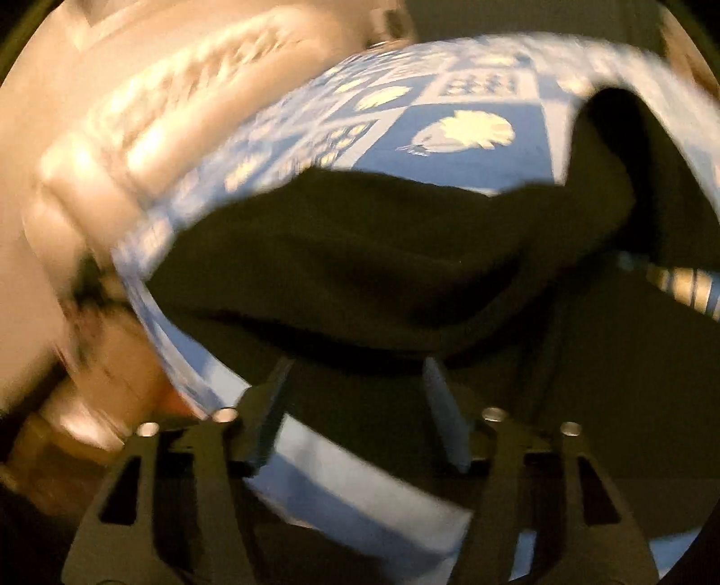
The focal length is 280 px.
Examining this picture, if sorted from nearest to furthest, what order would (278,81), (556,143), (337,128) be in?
(556,143), (337,128), (278,81)

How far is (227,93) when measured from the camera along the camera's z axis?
0.897 meters

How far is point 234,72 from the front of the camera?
0.893 metres

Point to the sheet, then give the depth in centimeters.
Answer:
(473,149), 22.7 centimeters

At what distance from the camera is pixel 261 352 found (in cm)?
18.4

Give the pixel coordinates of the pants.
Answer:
(338, 261)

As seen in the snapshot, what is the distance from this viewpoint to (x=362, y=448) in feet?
0.399

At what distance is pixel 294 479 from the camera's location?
0.409ft

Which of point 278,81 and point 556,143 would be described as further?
point 278,81

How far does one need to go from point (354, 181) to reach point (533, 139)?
0.606 feet

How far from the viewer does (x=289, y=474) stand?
0.127 metres

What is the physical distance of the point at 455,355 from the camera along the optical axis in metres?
0.129

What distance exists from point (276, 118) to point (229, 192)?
1.519ft

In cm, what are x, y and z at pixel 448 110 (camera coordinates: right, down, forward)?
(12.0, -24.0, 30.1)

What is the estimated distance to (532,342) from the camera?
11.5cm

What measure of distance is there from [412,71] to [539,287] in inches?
26.44

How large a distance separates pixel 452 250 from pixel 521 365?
8.1 centimetres

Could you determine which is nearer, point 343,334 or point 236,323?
point 343,334

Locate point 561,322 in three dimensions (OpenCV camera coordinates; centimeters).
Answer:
(10.2, 1.7, 11.2)
